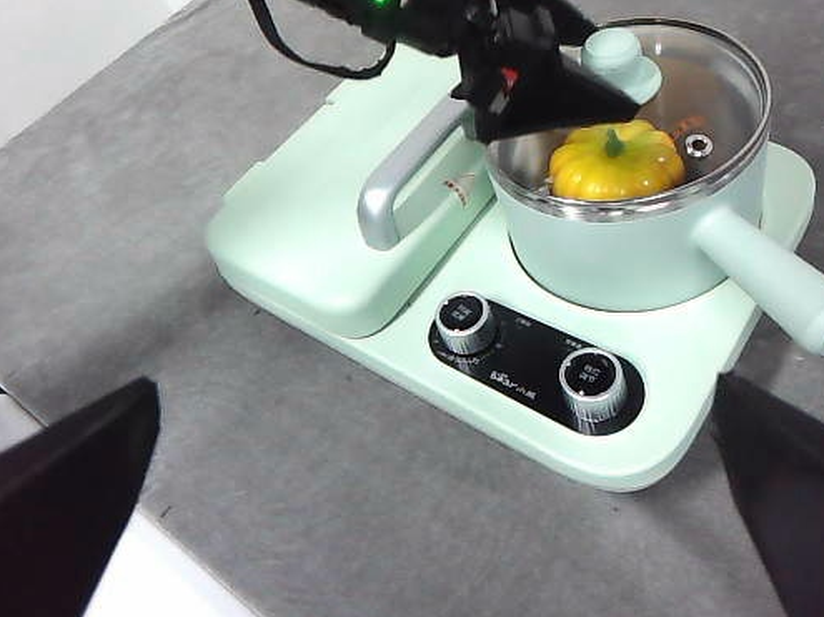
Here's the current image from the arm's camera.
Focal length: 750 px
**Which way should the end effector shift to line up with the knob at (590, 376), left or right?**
right

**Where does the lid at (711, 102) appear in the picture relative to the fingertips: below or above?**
above

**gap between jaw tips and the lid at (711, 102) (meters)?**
0.353 meters

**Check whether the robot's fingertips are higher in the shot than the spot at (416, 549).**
yes

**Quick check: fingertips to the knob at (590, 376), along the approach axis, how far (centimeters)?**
23.2 centimeters

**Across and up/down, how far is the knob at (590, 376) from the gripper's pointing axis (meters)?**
0.081 meters right, then 0.146 meters down

